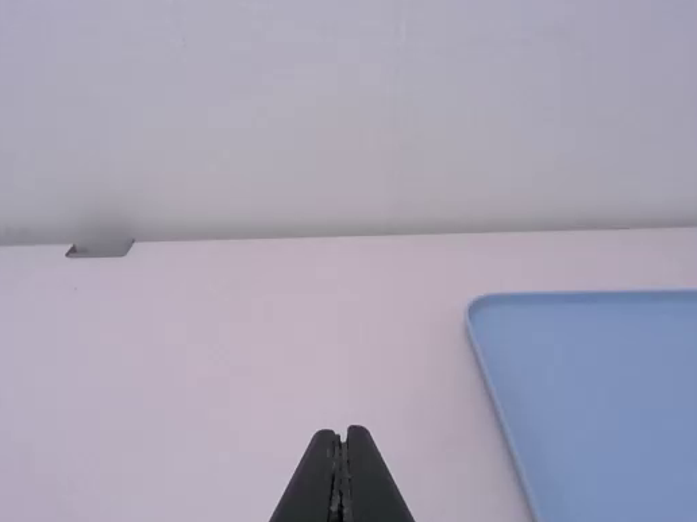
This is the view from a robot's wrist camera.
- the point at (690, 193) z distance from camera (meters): 0.59
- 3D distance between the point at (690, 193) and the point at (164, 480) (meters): 0.60
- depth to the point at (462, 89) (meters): 0.53
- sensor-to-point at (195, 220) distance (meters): 0.59
